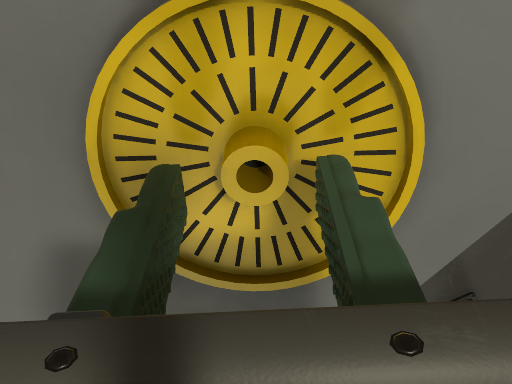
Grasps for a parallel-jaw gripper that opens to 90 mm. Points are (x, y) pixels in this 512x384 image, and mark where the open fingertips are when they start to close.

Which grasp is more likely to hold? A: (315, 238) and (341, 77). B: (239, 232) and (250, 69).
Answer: B

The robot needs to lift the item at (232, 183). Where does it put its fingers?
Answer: [[194, 153], [317, 165]]

